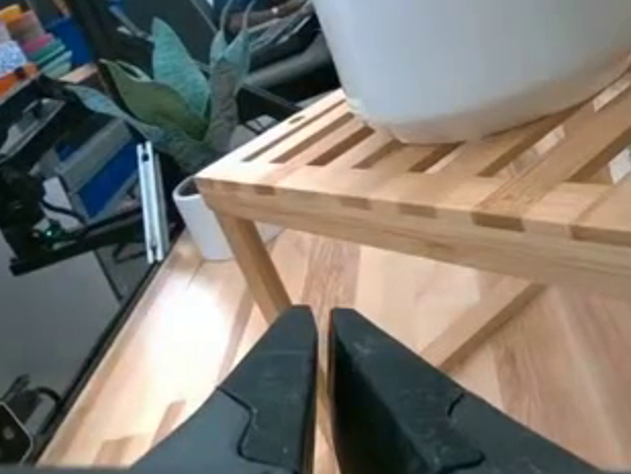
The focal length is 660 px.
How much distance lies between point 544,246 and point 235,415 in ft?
0.342

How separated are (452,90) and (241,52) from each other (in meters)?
0.537

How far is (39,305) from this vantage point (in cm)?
265.1

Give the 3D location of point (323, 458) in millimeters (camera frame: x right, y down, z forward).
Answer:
(4, 122, 370)

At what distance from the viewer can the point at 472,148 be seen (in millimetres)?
203

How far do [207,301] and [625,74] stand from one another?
474 millimetres

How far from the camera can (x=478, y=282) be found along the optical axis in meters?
0.464

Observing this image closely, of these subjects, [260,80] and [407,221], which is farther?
[260,80]

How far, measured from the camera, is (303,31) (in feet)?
4.248

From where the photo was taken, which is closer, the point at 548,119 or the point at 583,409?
the point at 548,119

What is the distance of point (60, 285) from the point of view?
2.592 m

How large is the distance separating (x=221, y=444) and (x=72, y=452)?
462mm

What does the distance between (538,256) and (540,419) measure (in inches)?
7.50

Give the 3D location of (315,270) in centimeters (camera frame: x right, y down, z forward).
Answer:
(-0.1, 2.9, 58.2)

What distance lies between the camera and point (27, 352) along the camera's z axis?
277.6 cm

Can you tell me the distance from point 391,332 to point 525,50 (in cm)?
29.5

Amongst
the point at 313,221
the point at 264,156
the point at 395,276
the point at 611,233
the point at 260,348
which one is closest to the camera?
the point at 260,348

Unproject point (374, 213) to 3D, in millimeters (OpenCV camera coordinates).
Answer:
(17, -7, 199)

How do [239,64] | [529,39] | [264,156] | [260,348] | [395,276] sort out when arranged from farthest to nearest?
[239,64]
[395,276]
[264,156]
[529,39]
[260,348]

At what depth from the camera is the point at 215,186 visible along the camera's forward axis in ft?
0.925

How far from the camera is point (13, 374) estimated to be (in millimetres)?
2860

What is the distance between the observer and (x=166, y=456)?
0.061 metres

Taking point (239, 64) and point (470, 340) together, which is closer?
point (470, 340)
